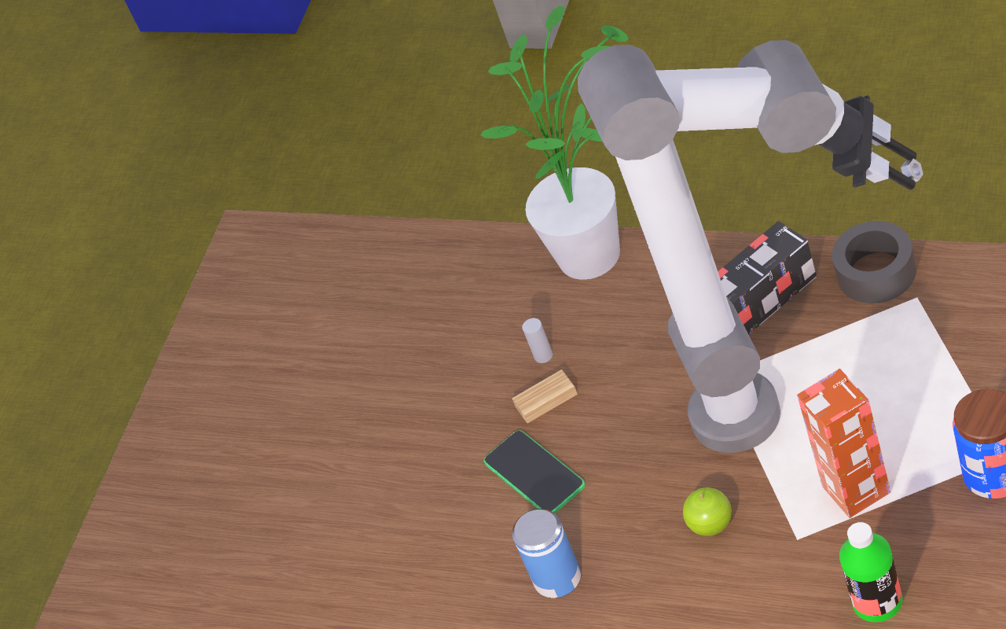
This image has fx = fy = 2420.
Q: What's the distance between the block at (545,396) and the box at (767,274) in m?
A: About 0.36 meters.
Q: I need to know which is nearer the camera, point (581,224) or the bottle at (870,574).
A: The bottle at (870,574).
Q: Find the depth of the box at (767,274). I need it in m.
A: About 3.41 meters.
Q: Is the block at (545,396) out past 1.6 meters from the camera? Yes or no?
A: Yes.
